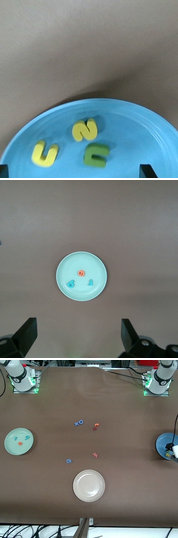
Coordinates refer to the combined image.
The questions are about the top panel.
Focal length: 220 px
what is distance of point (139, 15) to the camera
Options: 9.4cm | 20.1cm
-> 20.1cm
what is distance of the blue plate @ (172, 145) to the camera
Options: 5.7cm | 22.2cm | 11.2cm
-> 22.2cm
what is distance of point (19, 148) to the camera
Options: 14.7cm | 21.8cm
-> 21.8cm
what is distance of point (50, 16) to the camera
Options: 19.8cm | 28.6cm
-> 19.8cm
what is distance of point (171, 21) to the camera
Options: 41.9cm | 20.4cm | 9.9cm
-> 20.4cm
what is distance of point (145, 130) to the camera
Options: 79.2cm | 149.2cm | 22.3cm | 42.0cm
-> 22.3cm
